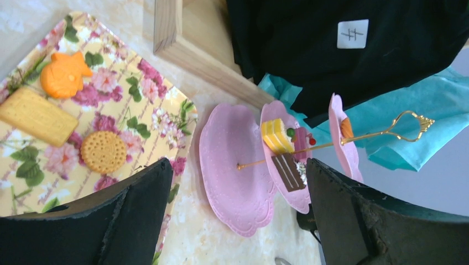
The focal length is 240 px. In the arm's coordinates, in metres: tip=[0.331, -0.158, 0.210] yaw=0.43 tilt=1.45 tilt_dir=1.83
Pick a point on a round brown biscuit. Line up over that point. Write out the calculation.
Round brown biscuit: at (103, 150)
Where the gripper would land: (95, 202)
Offset right in the image ≈ -0.013 m, ignoring height (the point only appears right of the landing spot because of the viewpoint)
Offset up in the image ≈ 0.051 m
Image right, in the arm's axes = (cos(yaw), sin(yaw)) = (cos(0.43), sin(0.43)) = (0.909, 0.417)
Image up, in the arm's axes = (-sin(yaw), cos(yaw)) = (-0.417, 0.909)
Move = offset right · image right + offset up · image up = -0.013 · (0.909, 0.417) + 0.051 · (-0.417, 0.909) = (-0.033, 0.041) m
New position = tip + move = (0.331, -0.158) + (-0.033, 0.041) = (0.298, -0.117) m
Distance to move = √((-0.033)² + 0.041²) = 0.053 m
Lined up already (within 0.02 m)? 0.053 ≥ 0.02, so no
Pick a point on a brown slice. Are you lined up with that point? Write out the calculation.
Brown slice: at (283, 162)
Where the gripper would land: (95, 202)
Offset right in the image ≈ 0.217 m
Offset up in the image ≈ 0.084 m
Image right, in the arm's axes = (cos(yaw), sin(yaw)) = (cos(0.43), sin(0.43)) = (0.909, 0.417)
Image up, in the arm's axes = (-sin(yaw), cos(yaw)) = (-0.417, 0.909)
Move = offset right · image right + offset up · image up = 0.217 · (0.909, 0.417) + 0.084 · (-0.417, 0.909) = (0.162, 0.167) m
New position = tip + move = (0.331, -0.158) + (0.162, 0.167) = (0.493, 0.009) m
Distance to move = √(0.162² + 0.167²) = 0.233 m
Lined up (within 0.02 m)? 0.233 ≥ 0.02, so no
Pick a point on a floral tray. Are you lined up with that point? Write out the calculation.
Floral tray: at (129, 103)
Where the gripper would land: (95, 202)
Offset right in the image ≈ 0.006 m
Offset up in the image ≈ 0.127 m
Image right, in the arm's axes = (cos(yaw), sin(yaw)) = (cos(0.43), sin(0.43)) = (0.909, 0.417)
Image up, in the arm's axes = (-sin(yaw), cos(yaw)) = (-0.417, 0.909)
Move = offset right · image right + offset up · image up = 0.006 · (0.909, 0.417) + 0.127 · (-0.417, 0.909) = (-0.048, 0.118) m
New position = tip + move = (0.331, -0.158) + (-0.048, 0.118) = (0.283, -0.040) m
Distance to move = √((-0.048)² + 0.118²) = 0.127 m
Lined up (within 0.02 m)? 0.127 ≥ 0.02, so no
